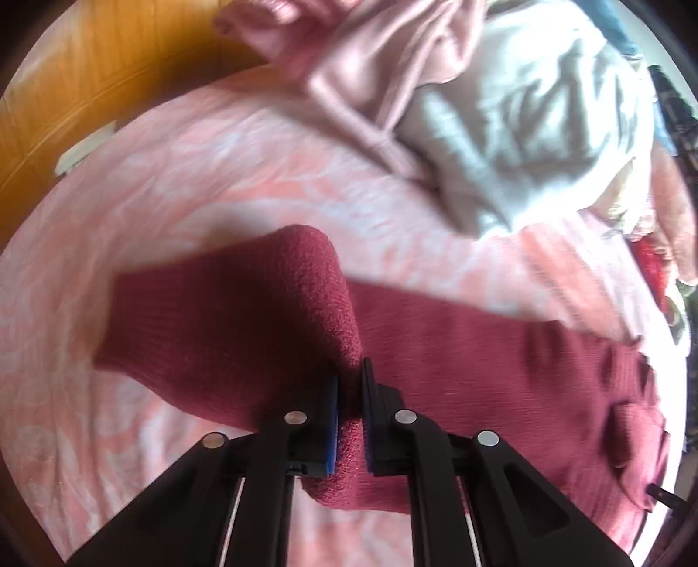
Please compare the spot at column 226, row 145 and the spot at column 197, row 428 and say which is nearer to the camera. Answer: the spot at column 197, row 428
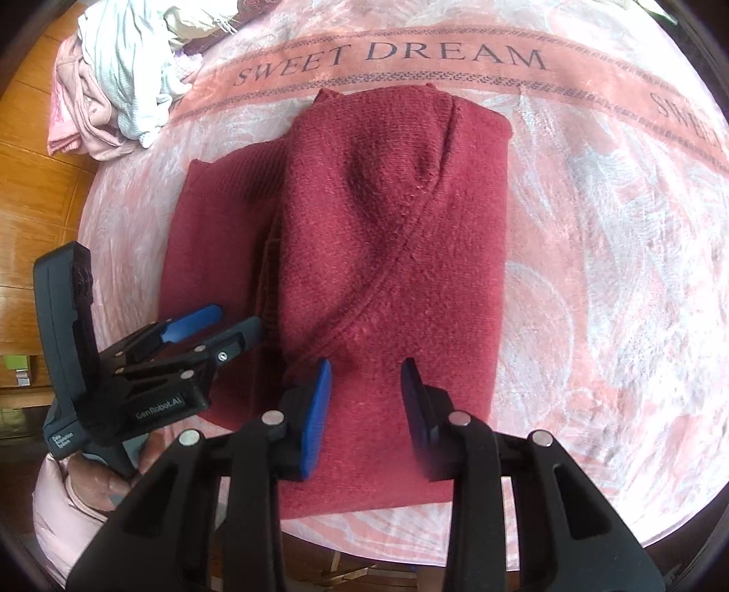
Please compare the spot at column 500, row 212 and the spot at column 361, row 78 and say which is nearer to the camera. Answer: the spot at column 500, row 212
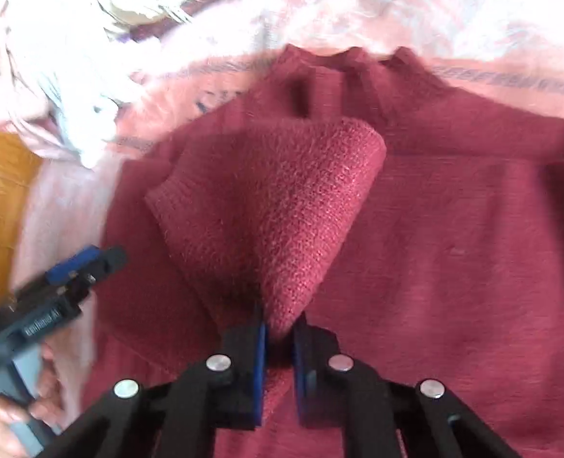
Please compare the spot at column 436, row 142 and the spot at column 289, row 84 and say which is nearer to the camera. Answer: the spot at column 436, row 142
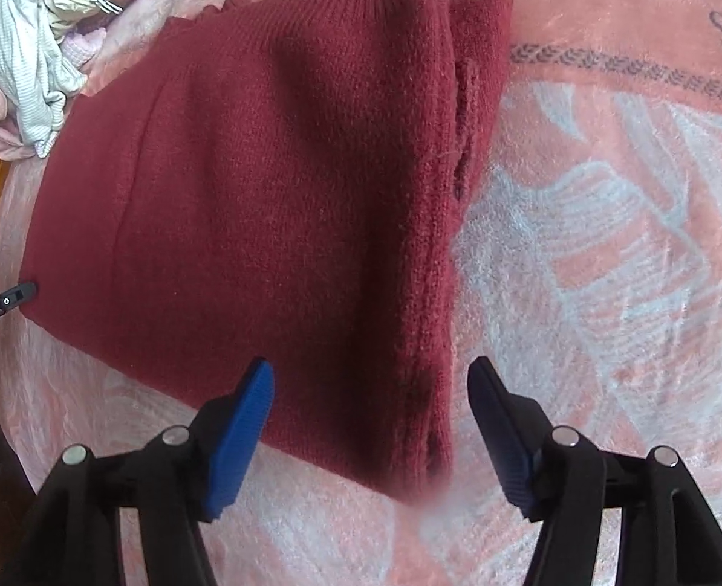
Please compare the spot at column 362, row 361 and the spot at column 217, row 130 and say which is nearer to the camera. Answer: the spot at column 362, row 361
